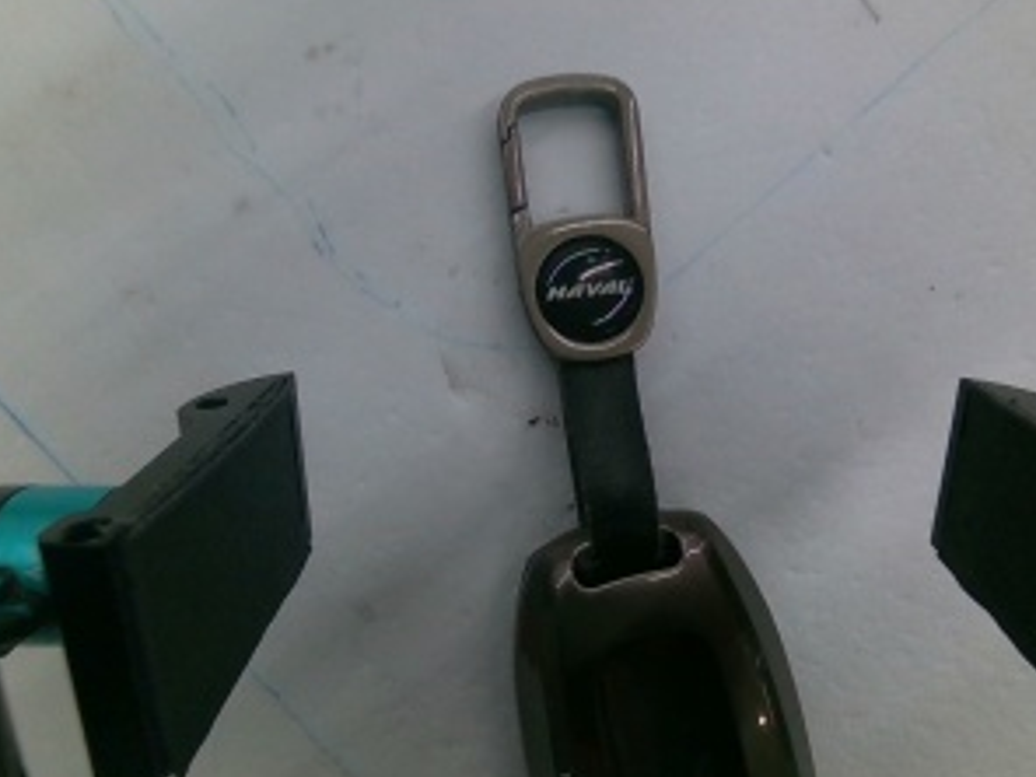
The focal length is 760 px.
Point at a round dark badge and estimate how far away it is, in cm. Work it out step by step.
Position in the image: (589, 278)
Edge pixels: (537, 290), (642, 290)
Span in the image = 642 - 537 = 105 px
Actual span ≈ 1.6 cm
Depth = focal length × actual span / span in the image = 760 × 1.6 / 105 = 11.6 cm
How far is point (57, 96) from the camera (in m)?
0.115
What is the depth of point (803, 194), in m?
0.123
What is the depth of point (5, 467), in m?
0.116
